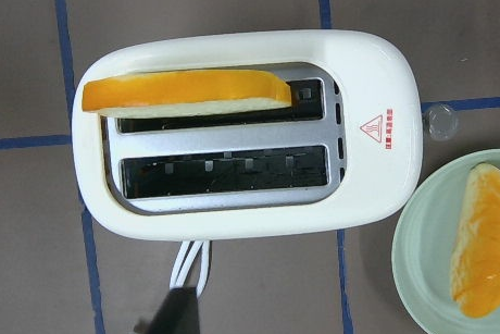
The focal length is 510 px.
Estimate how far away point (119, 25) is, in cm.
47.0
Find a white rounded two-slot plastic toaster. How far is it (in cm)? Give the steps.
Position in the image: (332, 161)
Edge pixels: (73, 148), (421, 122)
Size in the image = sqrt((421 - 73)^2 + (148 - 122)^2) = 349 px
Actual size: about 21.8 cm
Distance from the camera = focal length * actual size / size in the image = 510 * 21.8 / 349 = 31.9 cm
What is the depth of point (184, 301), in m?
0.134
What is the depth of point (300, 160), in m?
0.337
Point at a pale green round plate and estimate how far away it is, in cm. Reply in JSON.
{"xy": [425, 231], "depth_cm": 48.5}
